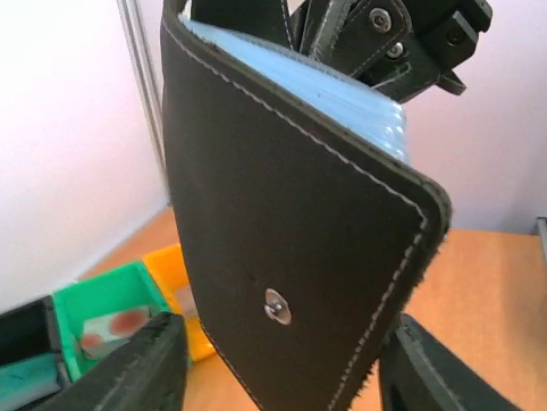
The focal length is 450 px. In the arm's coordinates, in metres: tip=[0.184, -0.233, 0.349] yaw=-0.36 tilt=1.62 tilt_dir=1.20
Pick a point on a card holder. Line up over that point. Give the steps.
Card holder: pixel (312, 232)
Going straight down, the gripper lands at: (283, 338)
Gap right in the picture: about 0.010 m
Gap up in the picture: about -0.003 m
Picture right, in the arm's axes = (cos(yaw), sin(yaw)) = (cos(-0.36), sin(-0.36)) = (0.936, -0.352)
Picture up, in the arm's axes = (-sin(yaw), cos(yaw)) = (0.352, 0.936)
Move = gap right * picture right + gap up * picture up = 0.010 * (0.936, -0.352) + (-0.003) * (0.352, 0.936) = (0.008, -0.006) m
Goal = tip + move = (0.184, -0.233) + (0.008, -0.006) = (0.192, -0.239) m
Length of the move = sqrt(0.008^2 + (-0.006)^2) = 0.010 m
Lined up already (within 0.02 m)? 0.010 < 0.02, so yes
